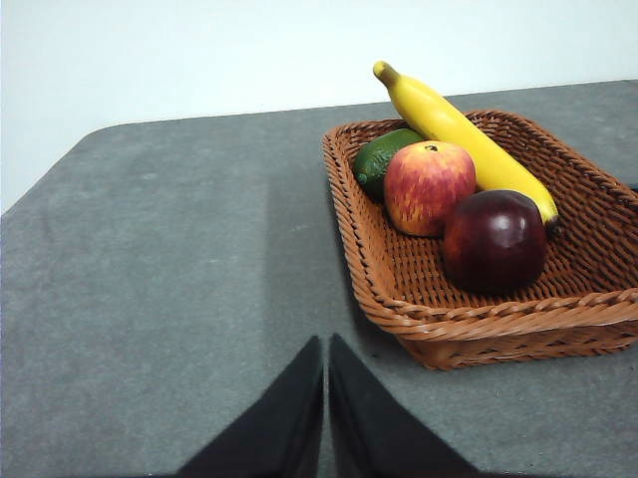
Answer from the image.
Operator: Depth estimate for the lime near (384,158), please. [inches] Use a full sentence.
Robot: The lime near (384,158) sits 15 inches from the camera.
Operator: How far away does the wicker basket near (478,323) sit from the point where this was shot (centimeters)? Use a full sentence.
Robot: Seen from the camera, the wicker basket near (478,323) lies at a depth of 21 centimeters.
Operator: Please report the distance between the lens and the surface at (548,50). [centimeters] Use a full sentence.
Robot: Measured from the camera, the surface at (548,50) is 70 centimeters away.
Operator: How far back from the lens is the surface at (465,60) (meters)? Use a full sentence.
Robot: The camera is separated from the surface at (465,60) by 0.69 meters.
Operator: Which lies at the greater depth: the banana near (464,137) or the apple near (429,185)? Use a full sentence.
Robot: Between the banana near (464,137) and the apple near (429,185), the more distant from the lens is the banana.
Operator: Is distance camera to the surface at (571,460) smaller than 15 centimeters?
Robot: no
